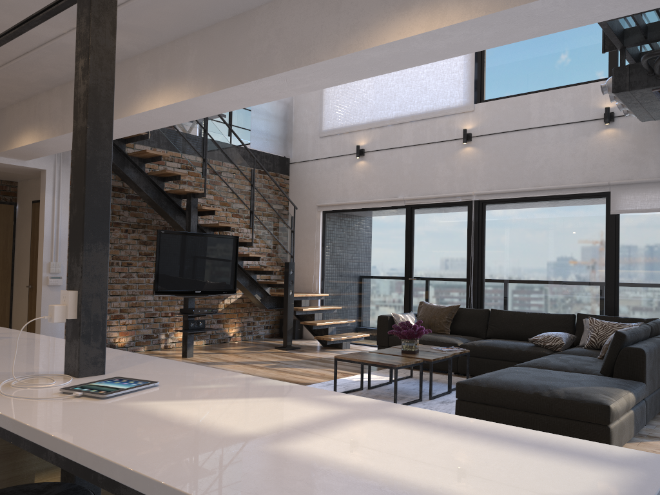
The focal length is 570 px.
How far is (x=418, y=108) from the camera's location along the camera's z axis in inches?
312

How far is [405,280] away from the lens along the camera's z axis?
8.05 meters

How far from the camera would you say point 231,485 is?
1008 mm

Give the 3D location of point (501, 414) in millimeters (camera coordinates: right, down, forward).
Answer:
(1121, 1038, 3743)

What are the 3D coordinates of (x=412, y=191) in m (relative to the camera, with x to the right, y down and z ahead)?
(1.15, -0.90, 7.96)

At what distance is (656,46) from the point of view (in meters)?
4.39

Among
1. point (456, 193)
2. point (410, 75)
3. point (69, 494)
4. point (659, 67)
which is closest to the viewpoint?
point (69, 494)

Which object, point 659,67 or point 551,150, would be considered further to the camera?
point 551,150

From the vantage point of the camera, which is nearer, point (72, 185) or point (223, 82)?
point (72, 185)

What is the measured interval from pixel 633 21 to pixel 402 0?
2314mm

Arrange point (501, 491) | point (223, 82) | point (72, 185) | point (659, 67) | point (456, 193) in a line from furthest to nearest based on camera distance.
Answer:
1. point (456, 193)
2. point (659, 67)
3. point (223, 82)
4. point (72, 185)
5. point (501, 491)

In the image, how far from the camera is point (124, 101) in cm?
435

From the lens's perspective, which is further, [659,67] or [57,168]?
[57,168]

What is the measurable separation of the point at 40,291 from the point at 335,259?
416cm

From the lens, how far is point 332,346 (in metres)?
8.19

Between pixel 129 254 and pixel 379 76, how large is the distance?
4.34 metres

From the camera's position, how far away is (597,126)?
21.2ft

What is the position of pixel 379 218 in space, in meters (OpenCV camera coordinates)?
(0.72, -0.55, 8.39)

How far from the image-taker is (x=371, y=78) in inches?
334

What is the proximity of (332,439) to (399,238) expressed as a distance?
6.96 meters

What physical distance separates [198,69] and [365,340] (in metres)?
5.48

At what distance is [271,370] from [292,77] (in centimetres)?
368

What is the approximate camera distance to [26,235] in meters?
7.60
